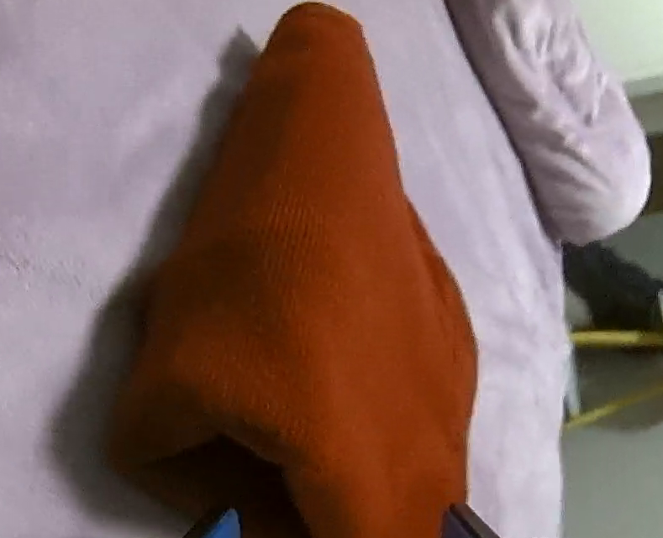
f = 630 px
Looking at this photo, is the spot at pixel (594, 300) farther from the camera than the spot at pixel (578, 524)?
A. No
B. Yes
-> B
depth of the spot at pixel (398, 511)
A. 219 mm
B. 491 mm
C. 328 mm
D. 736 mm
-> A
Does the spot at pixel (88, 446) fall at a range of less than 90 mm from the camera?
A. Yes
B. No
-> B
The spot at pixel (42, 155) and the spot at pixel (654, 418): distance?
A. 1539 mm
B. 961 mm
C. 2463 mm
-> C
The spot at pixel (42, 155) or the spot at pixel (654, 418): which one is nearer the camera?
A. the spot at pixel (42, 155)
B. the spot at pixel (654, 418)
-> A
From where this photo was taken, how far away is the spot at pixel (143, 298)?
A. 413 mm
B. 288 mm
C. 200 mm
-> C
